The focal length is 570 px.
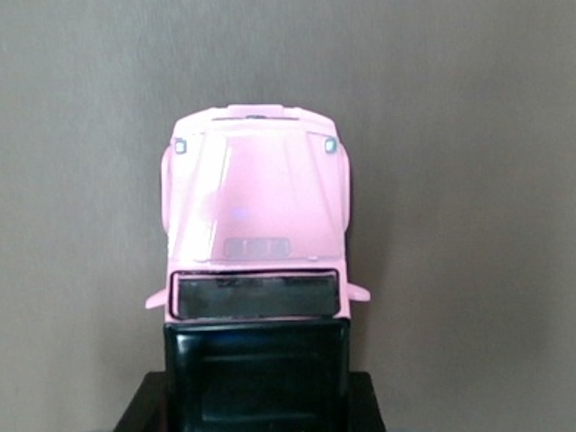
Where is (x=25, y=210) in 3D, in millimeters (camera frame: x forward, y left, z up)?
(173, 80, 2)

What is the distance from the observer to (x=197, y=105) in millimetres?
172

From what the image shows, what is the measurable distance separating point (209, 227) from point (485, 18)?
0.11 metres

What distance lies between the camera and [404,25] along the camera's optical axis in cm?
17.2

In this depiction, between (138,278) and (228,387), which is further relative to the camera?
(138,278)

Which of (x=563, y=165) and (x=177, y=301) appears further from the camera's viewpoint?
(x=563, y=165)

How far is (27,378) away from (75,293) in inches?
1.23

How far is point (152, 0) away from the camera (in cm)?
17.1

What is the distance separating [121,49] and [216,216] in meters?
0.07

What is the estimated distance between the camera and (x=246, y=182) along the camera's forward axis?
138mm

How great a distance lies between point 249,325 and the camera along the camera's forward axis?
13.0 centimetres

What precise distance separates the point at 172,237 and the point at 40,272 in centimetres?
6.0

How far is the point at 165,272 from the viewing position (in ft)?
0.59

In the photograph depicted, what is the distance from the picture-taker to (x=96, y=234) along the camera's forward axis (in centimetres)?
17.4

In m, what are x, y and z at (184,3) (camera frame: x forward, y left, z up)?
(0.171, 0.032, 0.065)

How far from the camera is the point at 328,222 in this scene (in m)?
0.14

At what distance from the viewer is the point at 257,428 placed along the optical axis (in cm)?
13.2

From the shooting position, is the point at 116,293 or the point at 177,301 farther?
the point at 116,293

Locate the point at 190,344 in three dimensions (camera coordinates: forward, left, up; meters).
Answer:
(0.130, 0.022, -0.029)

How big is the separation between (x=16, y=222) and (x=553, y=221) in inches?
6.59
